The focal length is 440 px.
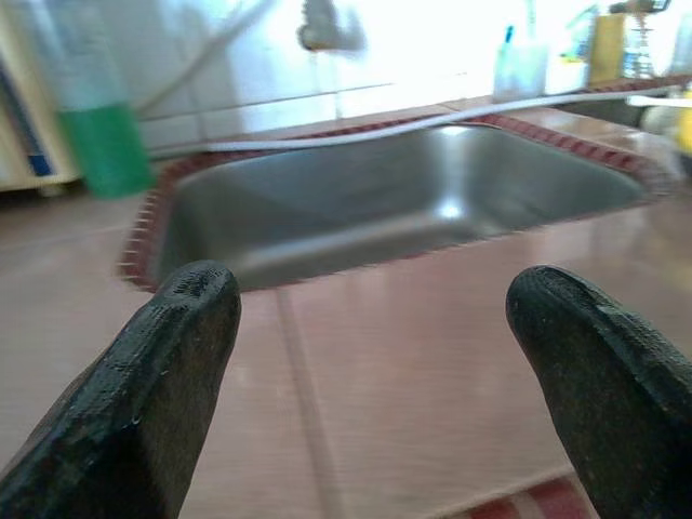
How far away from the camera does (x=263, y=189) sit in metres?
0.55

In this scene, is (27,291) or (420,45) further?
(420,45)

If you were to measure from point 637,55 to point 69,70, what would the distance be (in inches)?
29.16

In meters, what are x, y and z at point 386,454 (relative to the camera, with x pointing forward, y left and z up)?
(0.147, -0.013, -0.066)

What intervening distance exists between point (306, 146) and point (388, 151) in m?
0.11

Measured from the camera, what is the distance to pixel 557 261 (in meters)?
0.24

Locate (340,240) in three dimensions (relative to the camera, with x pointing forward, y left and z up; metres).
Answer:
(0.600, 0.011, 0.028)

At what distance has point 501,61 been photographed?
55.2 cm

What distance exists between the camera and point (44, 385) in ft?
0.64

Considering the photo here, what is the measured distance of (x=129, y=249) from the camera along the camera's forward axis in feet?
1.03

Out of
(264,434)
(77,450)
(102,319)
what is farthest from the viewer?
(102,319)

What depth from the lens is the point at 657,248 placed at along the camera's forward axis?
24.0 centimetres

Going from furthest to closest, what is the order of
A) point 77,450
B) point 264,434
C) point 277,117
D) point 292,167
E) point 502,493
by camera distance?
point 277,117
point 292,167
point 264,434
point 502,493
point 77,450

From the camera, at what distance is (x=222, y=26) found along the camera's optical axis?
0.53 metres

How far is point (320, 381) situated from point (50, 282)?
212 mm

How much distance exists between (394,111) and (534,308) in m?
0.58

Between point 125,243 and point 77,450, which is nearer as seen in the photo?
point 77,450

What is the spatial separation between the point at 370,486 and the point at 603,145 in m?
0.40

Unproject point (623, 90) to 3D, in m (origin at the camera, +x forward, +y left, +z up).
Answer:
(0.620, -0.396, 0.246)

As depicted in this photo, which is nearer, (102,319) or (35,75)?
(102,319)

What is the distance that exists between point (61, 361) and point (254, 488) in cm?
13.0

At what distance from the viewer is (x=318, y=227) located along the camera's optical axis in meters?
0.59

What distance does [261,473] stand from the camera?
0.478 feet
